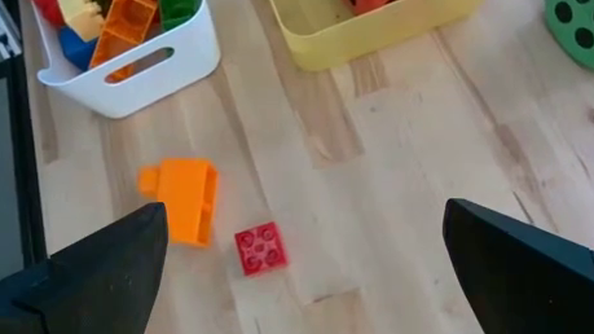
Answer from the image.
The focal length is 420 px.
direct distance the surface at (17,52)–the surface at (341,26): 33 centimeters
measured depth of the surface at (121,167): 36 centimeters
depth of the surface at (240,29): 39 centimeters
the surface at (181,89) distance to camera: 37 centimeters
